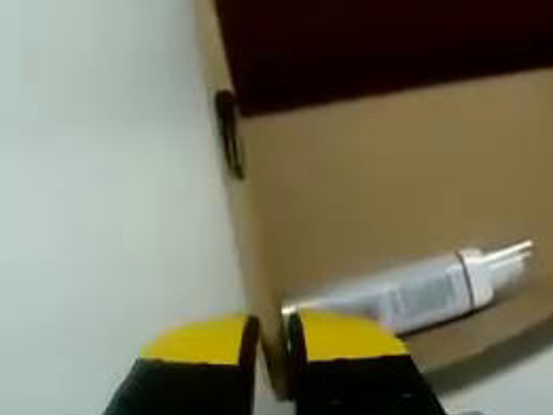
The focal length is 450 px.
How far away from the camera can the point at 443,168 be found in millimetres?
221

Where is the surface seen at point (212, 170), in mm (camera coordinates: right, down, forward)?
(-31, -18, 215)

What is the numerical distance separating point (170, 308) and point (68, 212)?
0.222 ft

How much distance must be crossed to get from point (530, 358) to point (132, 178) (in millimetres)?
221

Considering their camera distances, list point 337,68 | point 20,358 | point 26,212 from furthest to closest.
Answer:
1. point 337,68
2. point 26,212
3. point 20,358

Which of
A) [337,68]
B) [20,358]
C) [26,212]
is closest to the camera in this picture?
[20,358]

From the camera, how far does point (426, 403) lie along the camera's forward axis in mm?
74

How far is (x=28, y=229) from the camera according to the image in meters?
0.198

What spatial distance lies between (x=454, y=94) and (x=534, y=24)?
7.3 centimetres

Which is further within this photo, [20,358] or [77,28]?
[77,28]

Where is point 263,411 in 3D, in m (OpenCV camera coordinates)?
(-0.005, 0.091, 0.184)

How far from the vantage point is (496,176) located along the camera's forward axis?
22.2 cm

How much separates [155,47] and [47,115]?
7.2 cm

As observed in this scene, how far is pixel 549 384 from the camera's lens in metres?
0.192

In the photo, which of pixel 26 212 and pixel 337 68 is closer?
pixel 26 212

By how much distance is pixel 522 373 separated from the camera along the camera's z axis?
194mm

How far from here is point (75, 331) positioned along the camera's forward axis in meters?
0.187

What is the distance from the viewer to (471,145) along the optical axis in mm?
227

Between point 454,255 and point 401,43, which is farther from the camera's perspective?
point 401,43

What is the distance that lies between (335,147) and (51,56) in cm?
17.0

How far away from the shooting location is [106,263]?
0.648ft

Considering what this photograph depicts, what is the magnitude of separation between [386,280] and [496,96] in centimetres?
14.0

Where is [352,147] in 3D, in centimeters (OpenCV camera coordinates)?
(3.8, -3.0, 22.1)
